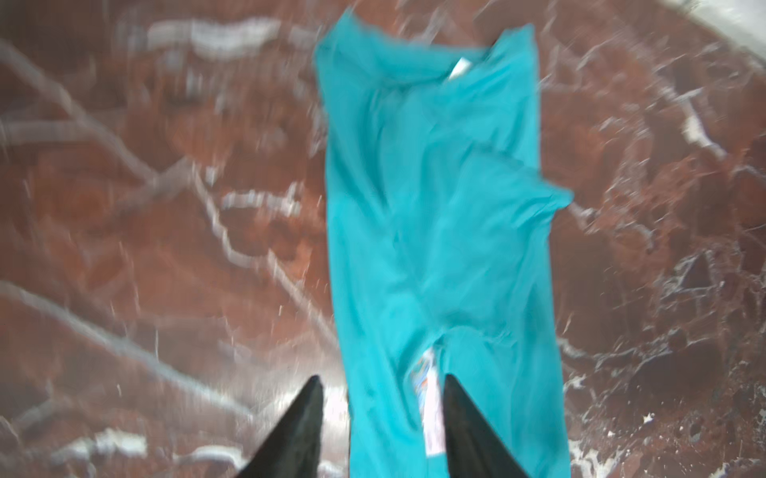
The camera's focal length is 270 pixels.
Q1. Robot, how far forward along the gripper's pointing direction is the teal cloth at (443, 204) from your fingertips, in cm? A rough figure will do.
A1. Roughly 15cm.

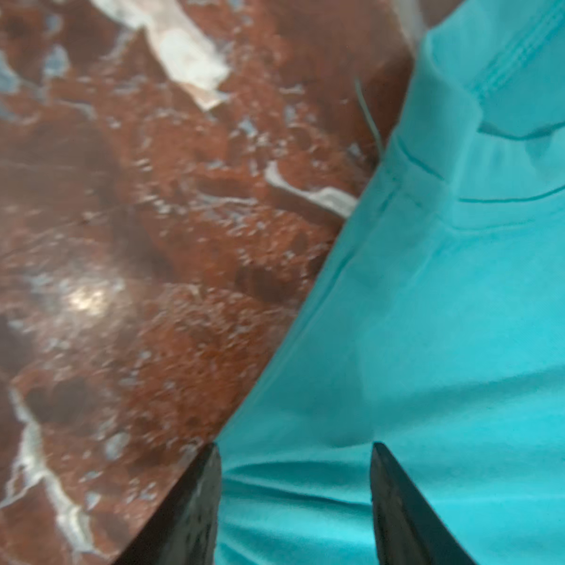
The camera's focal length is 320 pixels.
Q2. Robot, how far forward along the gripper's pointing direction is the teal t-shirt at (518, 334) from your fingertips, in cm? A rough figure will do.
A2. Roughly 2cm.

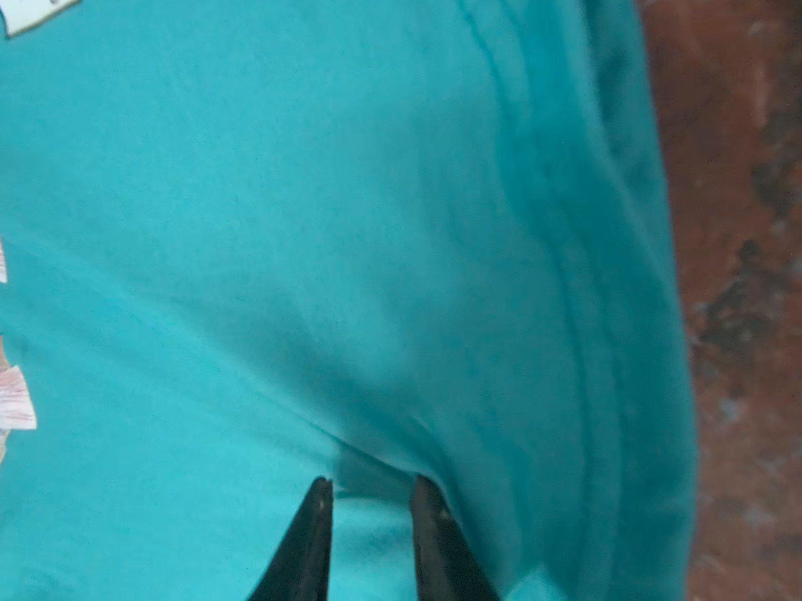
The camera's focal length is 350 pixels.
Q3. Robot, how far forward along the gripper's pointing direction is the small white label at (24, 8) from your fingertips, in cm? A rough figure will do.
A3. Roughly 6cm.

